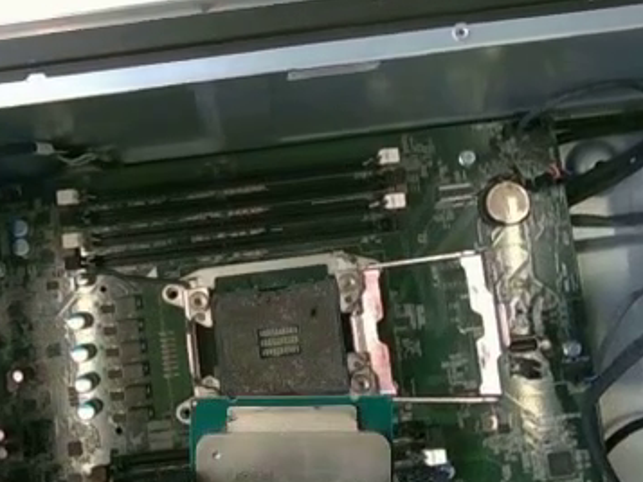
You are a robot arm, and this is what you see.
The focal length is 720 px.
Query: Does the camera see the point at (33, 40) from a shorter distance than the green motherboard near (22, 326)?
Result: yes
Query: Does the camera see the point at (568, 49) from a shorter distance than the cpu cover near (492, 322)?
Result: yes
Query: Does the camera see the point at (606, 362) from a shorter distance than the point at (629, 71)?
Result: no
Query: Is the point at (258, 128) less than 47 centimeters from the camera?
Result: yes
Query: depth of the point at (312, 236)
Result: approximately 33.7 centimeters
